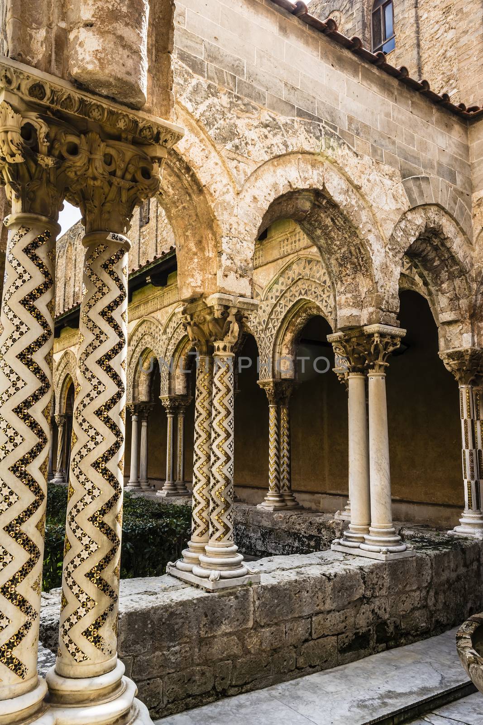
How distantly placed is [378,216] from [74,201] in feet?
13.1

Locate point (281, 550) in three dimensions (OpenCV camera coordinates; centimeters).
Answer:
(61, 287, 839)

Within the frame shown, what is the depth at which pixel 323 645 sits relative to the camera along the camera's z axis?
4.36 m

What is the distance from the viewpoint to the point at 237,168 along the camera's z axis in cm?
457

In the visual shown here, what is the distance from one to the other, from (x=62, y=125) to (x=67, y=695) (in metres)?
2.16

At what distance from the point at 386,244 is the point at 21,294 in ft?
14.6

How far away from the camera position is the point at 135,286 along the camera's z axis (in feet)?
41.3

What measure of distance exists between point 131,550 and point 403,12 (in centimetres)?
1072

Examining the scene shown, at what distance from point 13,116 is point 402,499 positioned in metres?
10.4

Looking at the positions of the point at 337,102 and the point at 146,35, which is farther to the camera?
the point at 337,102

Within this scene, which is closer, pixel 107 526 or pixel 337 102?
pixel 107 526

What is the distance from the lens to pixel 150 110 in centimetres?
232

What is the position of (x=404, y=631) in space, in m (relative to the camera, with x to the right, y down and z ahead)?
(1.48, 2.43, 4.98)

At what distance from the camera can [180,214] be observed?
4582 mm

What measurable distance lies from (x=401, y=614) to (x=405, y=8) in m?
10.6

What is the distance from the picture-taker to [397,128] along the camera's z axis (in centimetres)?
612

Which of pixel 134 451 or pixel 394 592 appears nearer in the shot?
pixel 394 592

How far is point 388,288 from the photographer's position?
5750mm

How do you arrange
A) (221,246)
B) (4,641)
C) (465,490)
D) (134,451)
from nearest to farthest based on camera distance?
1. (4,641)
2. (221,246)
3. (465,490)
4. (134,451)

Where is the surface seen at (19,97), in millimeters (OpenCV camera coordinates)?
(-819, -977, 2027)

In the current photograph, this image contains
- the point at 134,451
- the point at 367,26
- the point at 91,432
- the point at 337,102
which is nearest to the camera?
the point at 91,432

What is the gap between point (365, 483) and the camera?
561 centimetres

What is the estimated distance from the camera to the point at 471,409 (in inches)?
270
